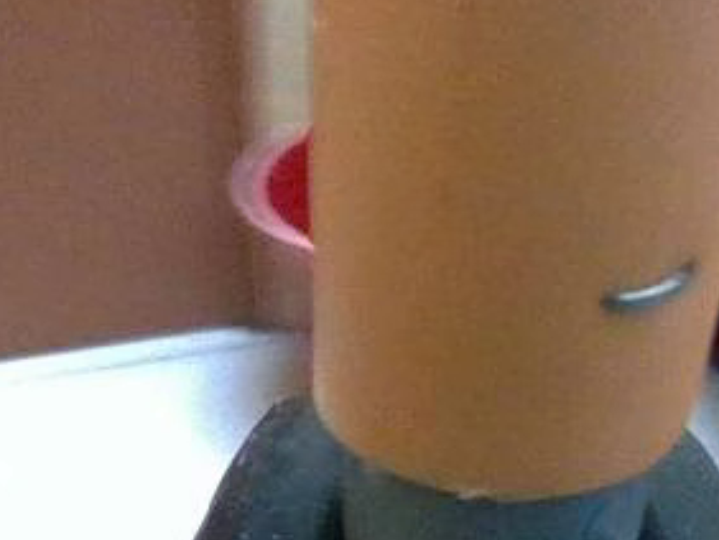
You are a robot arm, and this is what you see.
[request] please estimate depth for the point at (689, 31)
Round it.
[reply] 0.06 m
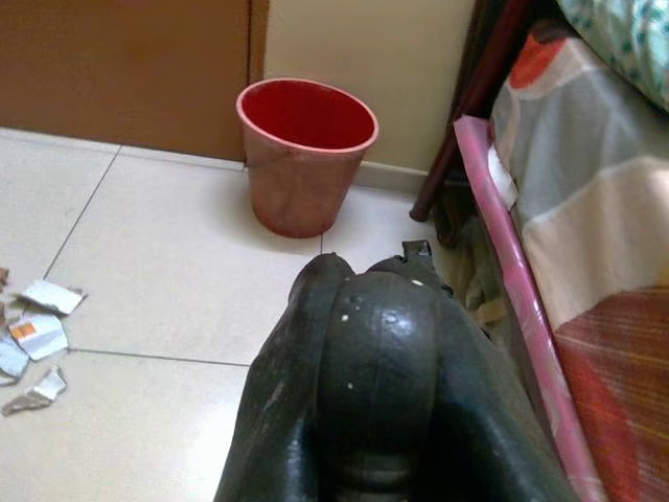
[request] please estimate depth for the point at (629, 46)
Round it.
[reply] 0.54 m
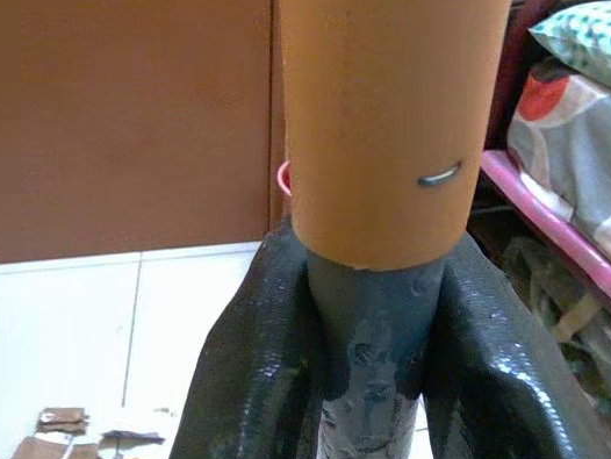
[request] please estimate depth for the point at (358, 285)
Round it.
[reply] 0.06 m
